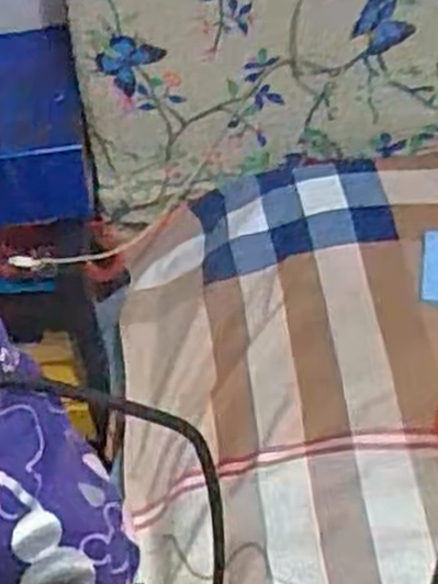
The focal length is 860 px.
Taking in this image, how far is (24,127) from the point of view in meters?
0.915

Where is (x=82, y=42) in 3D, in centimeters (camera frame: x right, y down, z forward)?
(-14.5, -26.9, 89.3)

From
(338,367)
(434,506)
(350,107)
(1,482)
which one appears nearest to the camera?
(1,482)

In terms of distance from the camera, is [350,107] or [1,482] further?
[350,107]

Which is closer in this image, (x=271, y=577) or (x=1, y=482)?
(x=1, y=482)

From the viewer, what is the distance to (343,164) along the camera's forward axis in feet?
3.189

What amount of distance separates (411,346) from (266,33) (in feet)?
1.101

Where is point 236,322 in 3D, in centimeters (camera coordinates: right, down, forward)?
(1.6, 2.8, 90.4)

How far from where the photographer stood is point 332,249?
917 millimetres

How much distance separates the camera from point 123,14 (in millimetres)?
868

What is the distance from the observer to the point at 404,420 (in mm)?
817

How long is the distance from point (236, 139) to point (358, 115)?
135mm

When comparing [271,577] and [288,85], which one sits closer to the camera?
[271,577]

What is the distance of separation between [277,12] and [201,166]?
0.212 metres

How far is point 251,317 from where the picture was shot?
2.950 ft

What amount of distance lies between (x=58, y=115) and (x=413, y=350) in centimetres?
43.8

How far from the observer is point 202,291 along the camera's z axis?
946 millimetres

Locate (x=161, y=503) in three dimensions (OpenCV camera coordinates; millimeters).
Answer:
(-58, 197, 869)

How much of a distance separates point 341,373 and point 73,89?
419 mm

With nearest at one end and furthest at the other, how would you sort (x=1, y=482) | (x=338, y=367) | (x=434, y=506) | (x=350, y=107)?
(x=1, y=482) → (x=434, y=506) → (x=338, y=367) → (x=350, y=107)

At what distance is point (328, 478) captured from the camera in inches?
31.56

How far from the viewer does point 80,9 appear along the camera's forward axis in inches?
34.24

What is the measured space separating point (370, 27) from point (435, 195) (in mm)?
189
